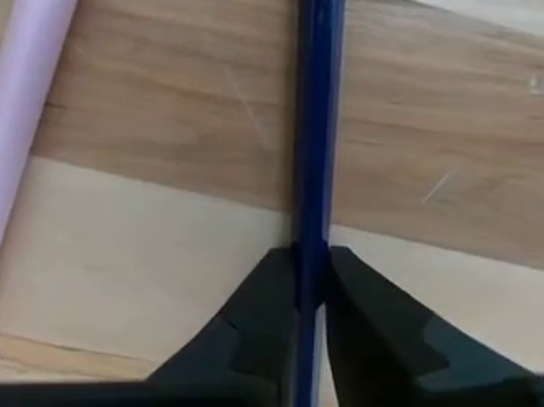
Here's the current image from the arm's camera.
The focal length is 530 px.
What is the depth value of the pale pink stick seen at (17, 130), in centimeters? 9.8 centimeters
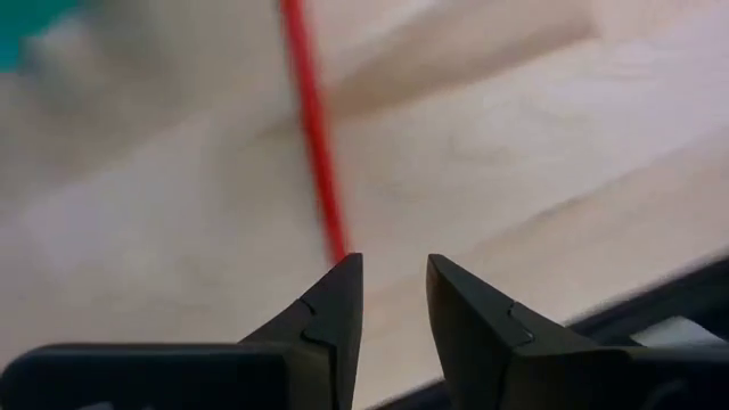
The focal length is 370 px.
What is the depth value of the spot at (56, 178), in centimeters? 12.7 centimeters
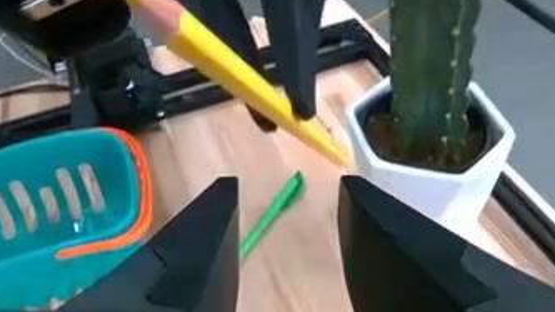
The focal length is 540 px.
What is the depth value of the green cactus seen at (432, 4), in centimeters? 37.5 centimeters
